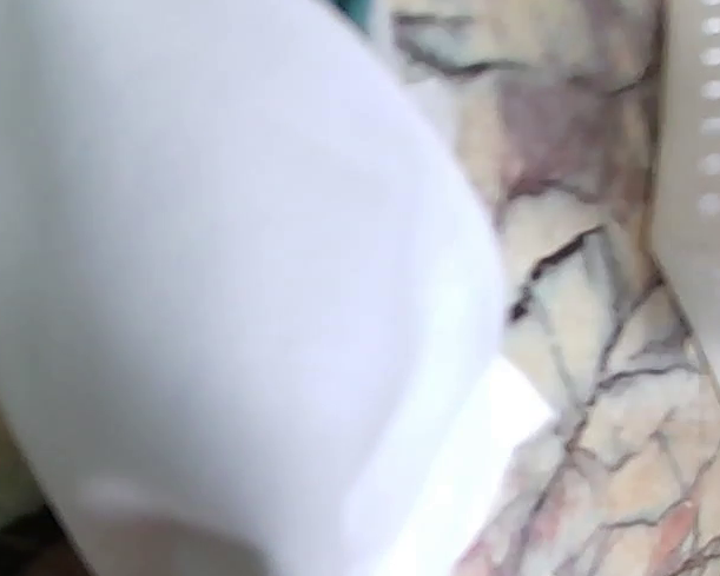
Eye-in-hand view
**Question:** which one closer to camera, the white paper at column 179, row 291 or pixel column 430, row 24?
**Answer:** The white paper at column 179, row 291

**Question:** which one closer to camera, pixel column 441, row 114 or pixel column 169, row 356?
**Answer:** Pixel column 169, row 356

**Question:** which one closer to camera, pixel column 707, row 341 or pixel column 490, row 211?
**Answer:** Pixel column 490, row 211

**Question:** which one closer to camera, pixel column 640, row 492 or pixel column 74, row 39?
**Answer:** Pixel column 74, row 39

